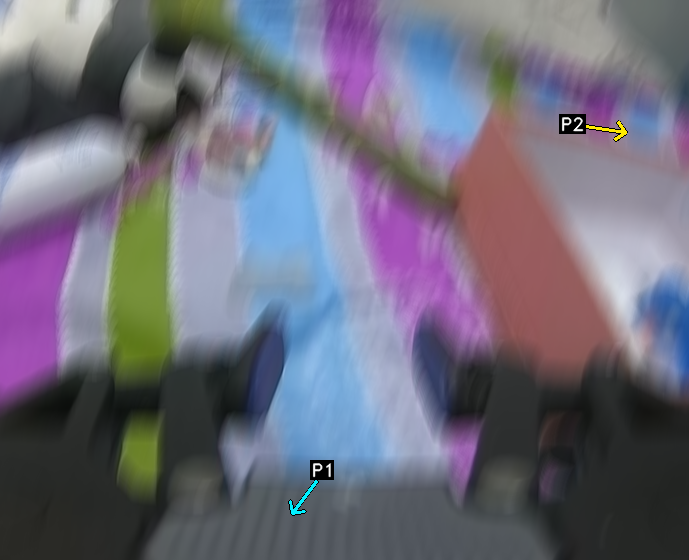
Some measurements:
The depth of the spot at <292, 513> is sixty millimetres.
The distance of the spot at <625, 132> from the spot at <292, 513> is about nine hundred fifty-two millimetres.
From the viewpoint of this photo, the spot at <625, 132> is eight hundred fourteen millimetres away.
